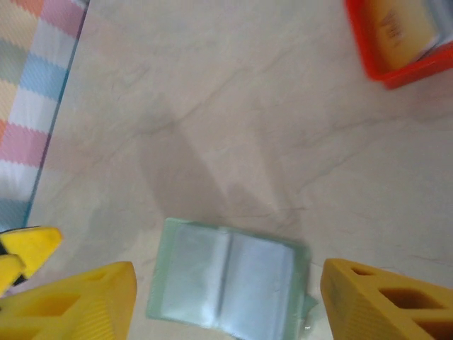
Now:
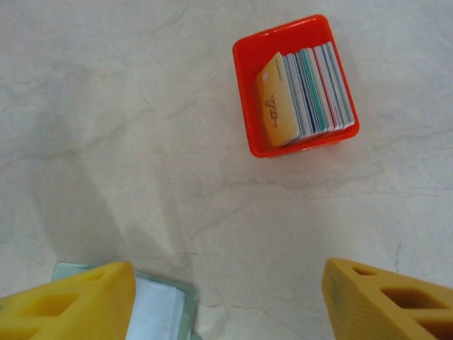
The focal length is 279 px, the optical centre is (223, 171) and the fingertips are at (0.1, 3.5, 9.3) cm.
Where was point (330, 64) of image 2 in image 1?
out of view
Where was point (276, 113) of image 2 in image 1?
[398, 28]
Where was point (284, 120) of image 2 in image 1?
[412, 29]
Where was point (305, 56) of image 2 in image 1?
out of view
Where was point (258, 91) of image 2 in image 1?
[370, 14]
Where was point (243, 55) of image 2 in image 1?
out of view
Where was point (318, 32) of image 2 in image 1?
out of view
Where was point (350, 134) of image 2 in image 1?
out of view
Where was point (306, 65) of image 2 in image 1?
out of view
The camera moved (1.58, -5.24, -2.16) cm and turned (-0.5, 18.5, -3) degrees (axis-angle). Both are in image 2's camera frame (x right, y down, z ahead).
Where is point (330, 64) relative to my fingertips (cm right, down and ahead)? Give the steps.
Same point in image 1: out of view, so can't triangulate
Depth by eye: about 25.1 cm
Right of the camera = (x - centre x) * depth / focal length = (330 - 223) * 25.1 / 279 = 9.6 cm
Down from the camera = (y - centre y) * depth / focal length = (64 - 171) * 25.1 / 279 = -9.6 cm
Offset = (right, down, depth) - fingertips = (9.6, -9.6, 25.1) - (0.1, 3.5, 9.3) = (9.5, -13.1, 15.8) cm
Between the fingers? no
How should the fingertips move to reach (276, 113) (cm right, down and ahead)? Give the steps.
Same point in image 1: (398, 28)
Lens distortion: small
Without the rotation = (398, 28) rotated by (0.5, -18.5, 3) degrees = (297, 50)
Shift in y = 50 - 113 = -63 px
Pixels from centre = 50 - 171 = -121 px
Depth = (focal length * move down - pixels from centre * move ahead) / shift = (279 * (-5.24) - (-121) * (-2.16)) / (-63) = (-1461.96 - 261.36) / (-63) = -1723.32 / (-63) = 27.4 cm
Right of the camera = (x - centre x) * depth / focal length = (276 - 223) * 27.4 / 279 = 5.2 cm
Down from the camera = (y - centre y) * depth / focal length = (113 - 171) * 27.4 / 279 = -5.7 cm
Offset = (right, down, depth) - fingertips = (5.2, -5.7, 27.4) - (0.1, 3.5, 9.3) = (5.1, -9.2, 18.1) cm
Between the fingers? no
